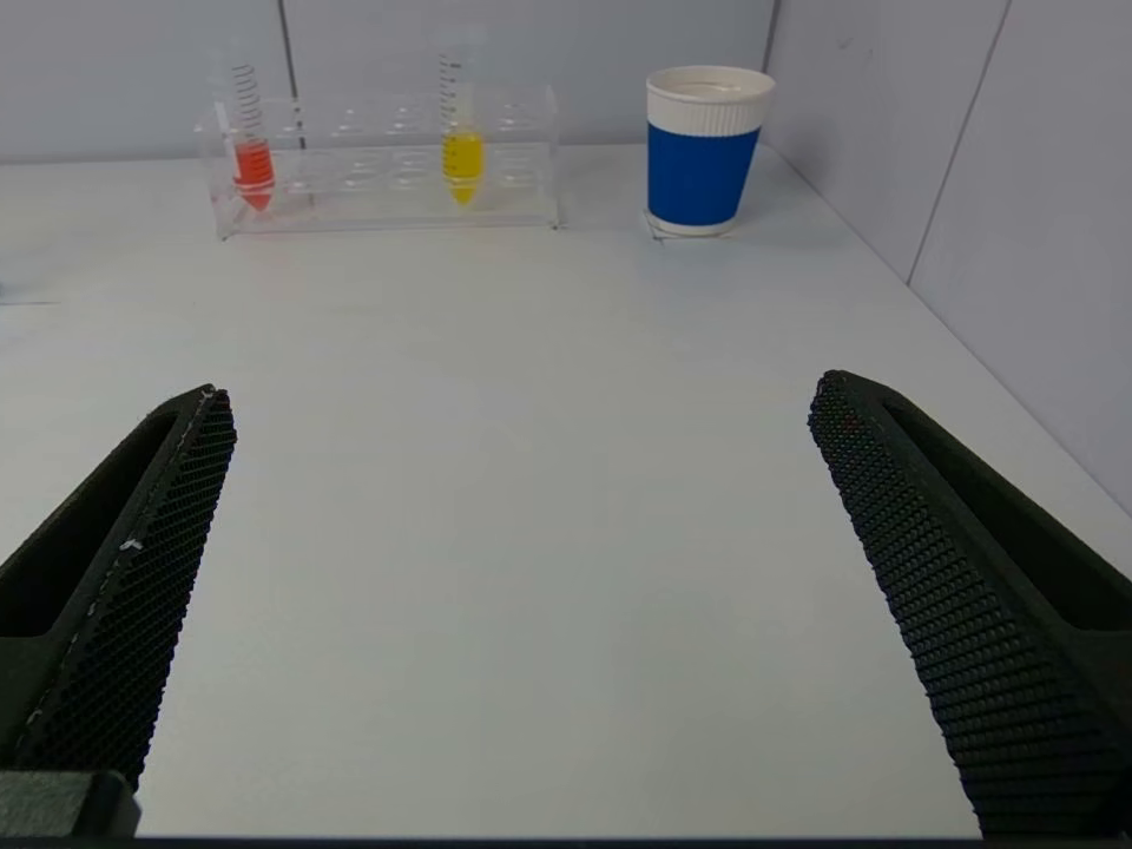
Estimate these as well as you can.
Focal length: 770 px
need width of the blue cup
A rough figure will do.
About 6 centimeters
